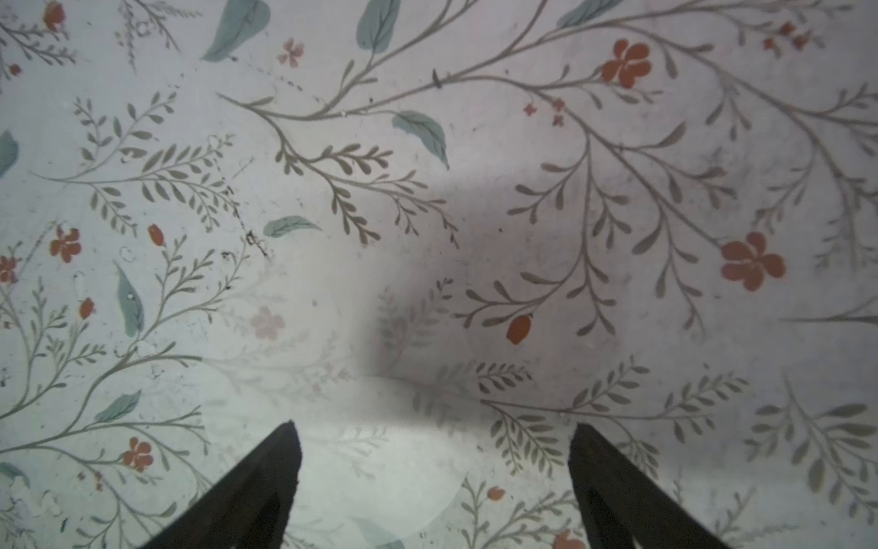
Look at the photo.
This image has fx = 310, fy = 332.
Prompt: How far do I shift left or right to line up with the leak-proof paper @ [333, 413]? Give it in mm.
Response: Left 43mm.

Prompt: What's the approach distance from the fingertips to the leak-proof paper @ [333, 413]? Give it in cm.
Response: 2.6cm.

